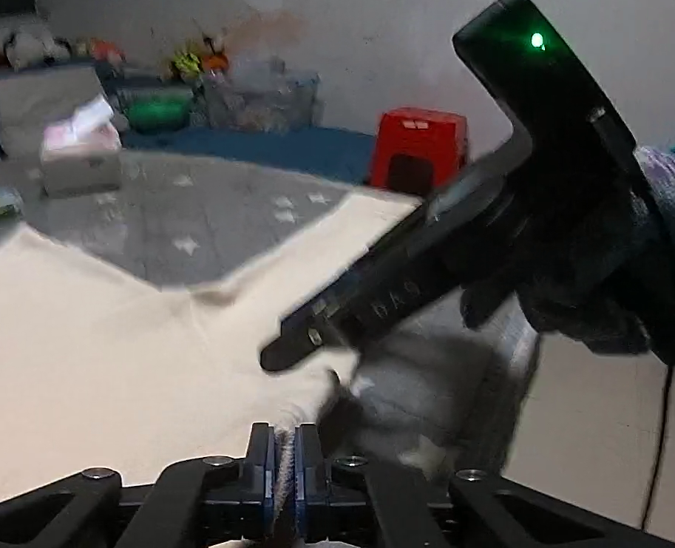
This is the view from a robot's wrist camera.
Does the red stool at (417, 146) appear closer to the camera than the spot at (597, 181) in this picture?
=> Nope
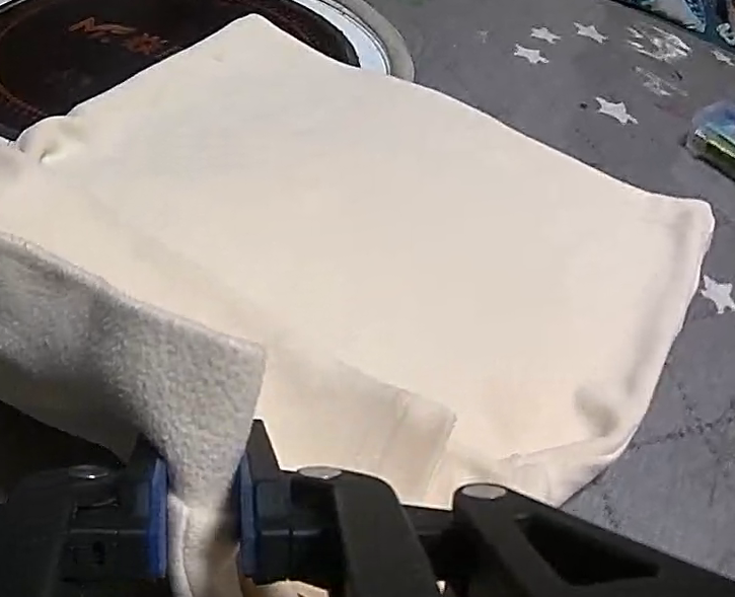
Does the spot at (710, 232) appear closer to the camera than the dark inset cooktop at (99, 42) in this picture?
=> Yep
